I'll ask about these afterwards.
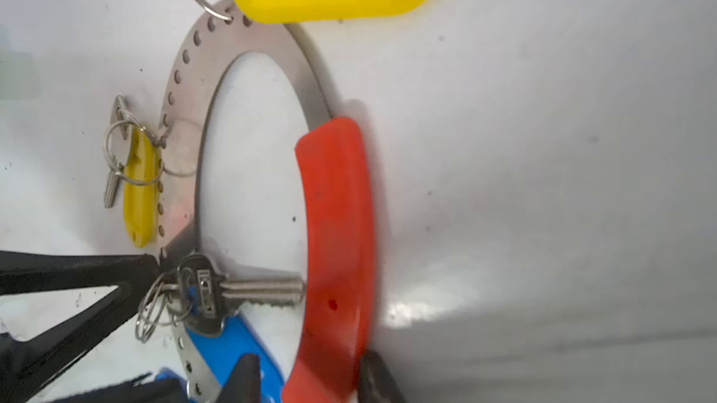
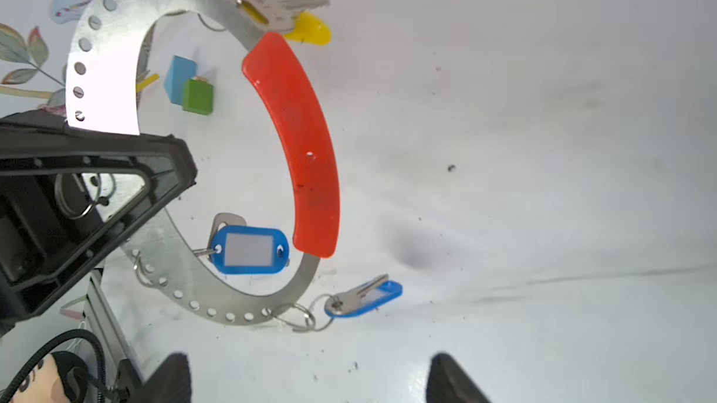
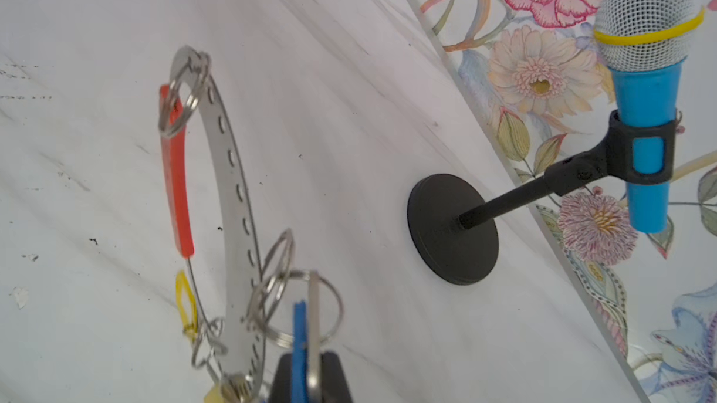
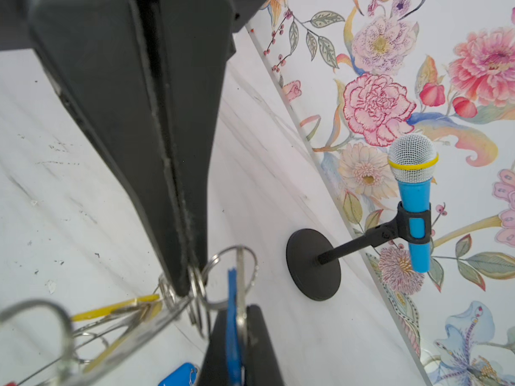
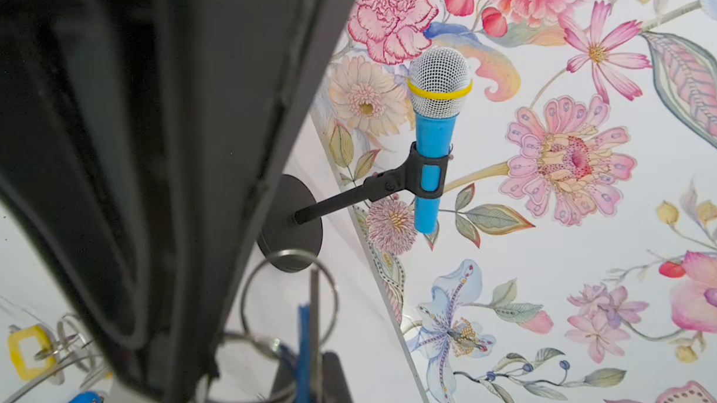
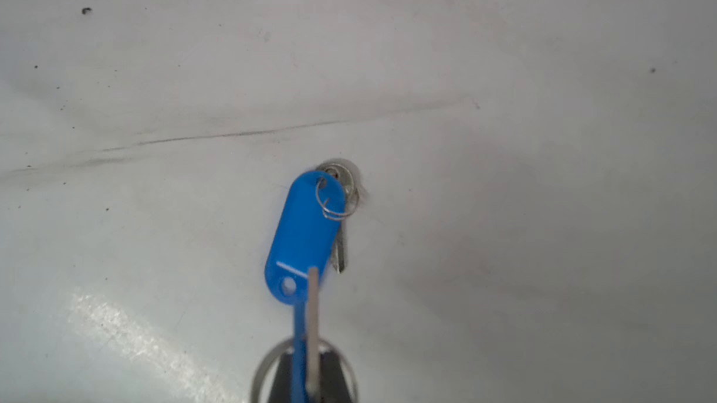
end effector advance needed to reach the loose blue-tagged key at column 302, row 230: 6cm
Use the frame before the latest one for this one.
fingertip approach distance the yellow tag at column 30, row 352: 12cm
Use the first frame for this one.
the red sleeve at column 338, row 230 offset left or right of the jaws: 1cm right
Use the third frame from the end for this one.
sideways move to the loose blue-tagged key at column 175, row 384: 7cm left
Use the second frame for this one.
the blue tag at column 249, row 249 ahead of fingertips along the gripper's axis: 6cm
